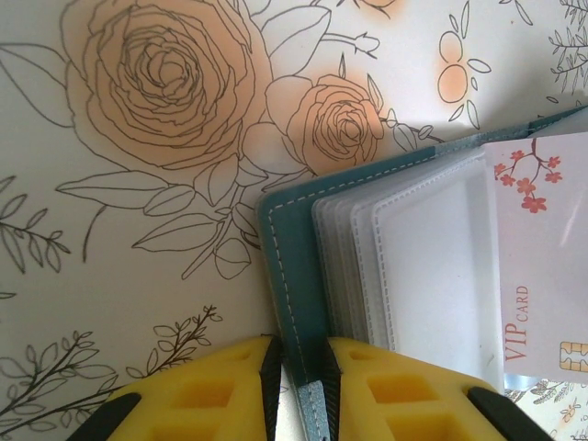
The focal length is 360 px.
Ranking the spot at (402, 282) and the pale plastic VIP card near (542, 256) by distance from the camera, which comes out farther?

The pale plastic VIP card near (542, 256)

camera to the spot at (437, 409) distance pls

2.3 in

From where this photo was taken, how far away is the spot at (363, 23)?

3.5 in

Tell me if the spot at (16, 238) is farther away than the spot at (548, 123). (yes/no)

No

Say whether the spot at (254, 335) is located less than 2 in from the camera that shot this. (yes/no)

No

What's the straight distance from the spot at (373, 194) over to the spot at (16, 238)?

2.8 in

camera to the spot at (373, 194) distance pls

3.2 in

